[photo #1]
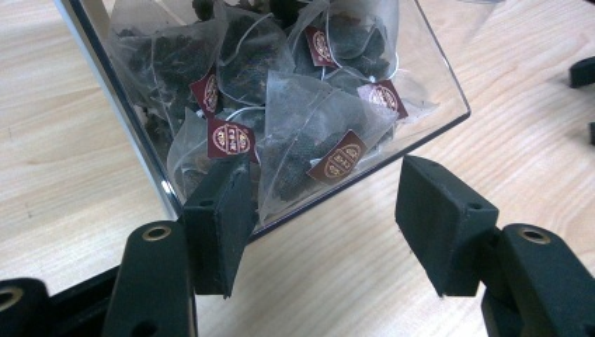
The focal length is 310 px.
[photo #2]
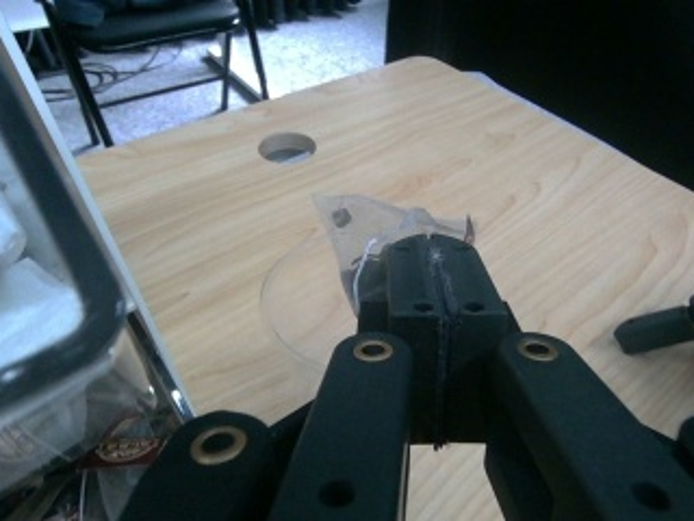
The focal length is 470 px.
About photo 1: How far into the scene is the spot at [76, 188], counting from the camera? 7.2 inches.
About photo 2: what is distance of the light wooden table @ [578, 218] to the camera 14.2 inches.
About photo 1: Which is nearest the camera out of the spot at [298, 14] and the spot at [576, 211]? The spot at [298, 14].
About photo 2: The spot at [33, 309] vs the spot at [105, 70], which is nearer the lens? The spot at [33, 309].
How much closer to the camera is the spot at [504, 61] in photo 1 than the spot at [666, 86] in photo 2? 29.1 inches.
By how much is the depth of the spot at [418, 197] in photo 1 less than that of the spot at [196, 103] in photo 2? 61.1 inches.
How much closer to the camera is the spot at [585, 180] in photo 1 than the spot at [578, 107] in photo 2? 39.9 inches.
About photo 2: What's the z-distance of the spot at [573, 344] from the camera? 10.9 inches.
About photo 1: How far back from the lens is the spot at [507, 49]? 12.4 inches.
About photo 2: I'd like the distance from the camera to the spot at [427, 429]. 3.3 inches.
